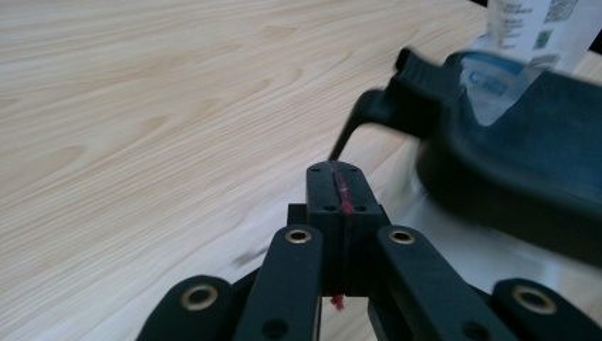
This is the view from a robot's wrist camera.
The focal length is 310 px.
1. Depth-wise, which is further back, point column 75, row 14 or point column 352, row 276?
point column 75, row 14
2. Depth-wise, which is further back, point column 33, row 218 or point column 287, row 33?
point column 287, row 33
3. Depth-wise, which is further back, point column 137, row 237 or point column 382, row 293?
point column 137, row 237
4. Would point column 30, row 256 be more than 9in from the camera in this shot? True or false?
false
